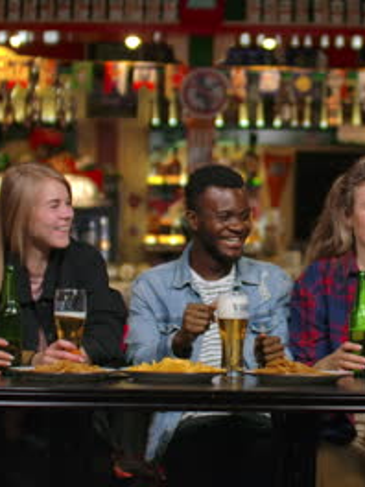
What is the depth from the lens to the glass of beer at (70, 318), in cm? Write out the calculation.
Opposite edges: (77, 288), (77, 349)
True size parallel to the image plane ~ 14.9 cm
Size in pixels = 349 - 288 = 61 px
Focal length ~ 1180 px
Depth = focal length * true size / size in pixels = 1180 * 14.9 / 61 = 288.2 cm
